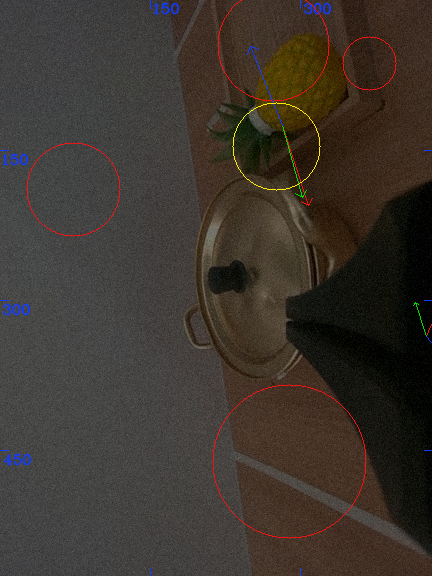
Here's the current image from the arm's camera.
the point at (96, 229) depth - 18 inches
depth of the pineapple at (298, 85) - 10 inches
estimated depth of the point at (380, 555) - 11 inches
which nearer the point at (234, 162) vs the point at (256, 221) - the point at (256, 221)
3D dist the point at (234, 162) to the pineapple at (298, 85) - 8 inches
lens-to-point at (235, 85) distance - 15 inches
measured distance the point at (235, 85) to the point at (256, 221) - 8 inches
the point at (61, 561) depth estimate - 15 inches
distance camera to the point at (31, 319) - 16 inches
